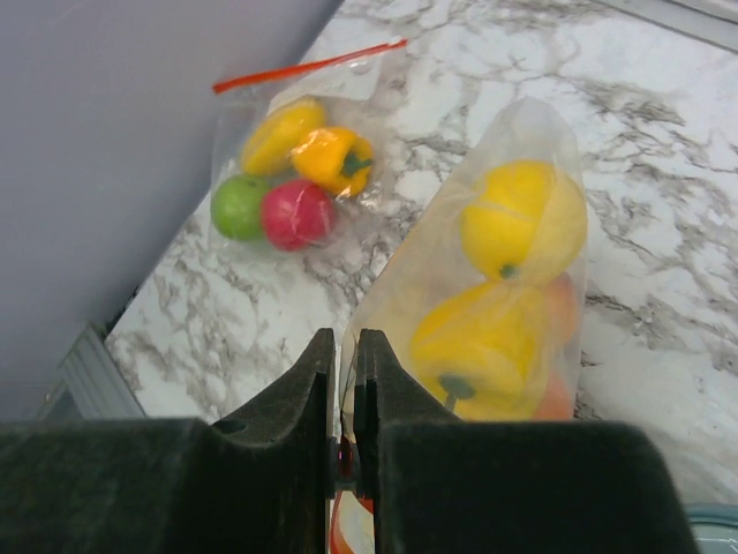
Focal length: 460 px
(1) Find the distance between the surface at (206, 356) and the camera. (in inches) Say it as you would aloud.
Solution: Twenty-three inches.
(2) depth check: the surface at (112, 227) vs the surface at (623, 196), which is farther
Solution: The surface at (112, 227).
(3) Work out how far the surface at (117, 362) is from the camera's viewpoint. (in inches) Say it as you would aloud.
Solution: Twenty-six inches.
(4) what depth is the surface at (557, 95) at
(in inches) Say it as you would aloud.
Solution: Eighteen inches.
